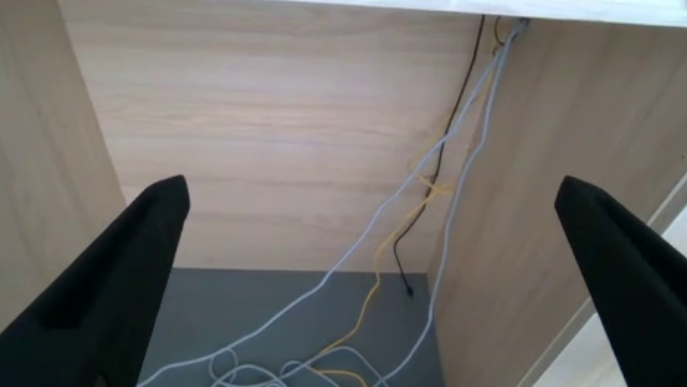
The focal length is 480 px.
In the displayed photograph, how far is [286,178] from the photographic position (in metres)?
1.090

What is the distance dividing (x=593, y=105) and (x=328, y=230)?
725 millimetres

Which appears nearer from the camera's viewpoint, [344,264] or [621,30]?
[621,30]

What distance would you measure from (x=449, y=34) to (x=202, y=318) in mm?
865

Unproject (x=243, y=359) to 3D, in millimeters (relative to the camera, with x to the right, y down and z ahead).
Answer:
(-236, 395, 1145)

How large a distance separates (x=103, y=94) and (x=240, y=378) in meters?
0.677

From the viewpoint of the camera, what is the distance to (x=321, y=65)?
0.905 meters

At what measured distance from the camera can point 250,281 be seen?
127.8 centimetres

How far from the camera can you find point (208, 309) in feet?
4.010

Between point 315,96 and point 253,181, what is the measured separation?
0.261 m

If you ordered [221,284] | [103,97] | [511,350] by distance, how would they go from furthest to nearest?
[221,284] → [103,97] → [511,350]

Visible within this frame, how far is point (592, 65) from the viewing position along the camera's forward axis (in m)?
0.615

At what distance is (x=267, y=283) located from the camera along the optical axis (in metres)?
1.278

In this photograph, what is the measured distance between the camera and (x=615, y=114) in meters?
0.559

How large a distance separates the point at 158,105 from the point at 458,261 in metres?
0.701

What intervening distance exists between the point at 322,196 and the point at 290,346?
1.225 feet

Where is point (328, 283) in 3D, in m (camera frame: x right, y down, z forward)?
(-0.038, 0.239, 1.288)

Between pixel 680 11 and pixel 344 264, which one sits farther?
pixel 344 264

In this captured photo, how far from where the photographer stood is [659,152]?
47.9 centimetres

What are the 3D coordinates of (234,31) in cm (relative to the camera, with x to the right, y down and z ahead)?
(-18.7, -27.8, 85.5)

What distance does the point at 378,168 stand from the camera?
1.080 meters

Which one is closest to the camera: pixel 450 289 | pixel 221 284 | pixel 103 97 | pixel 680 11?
pixel 680 11
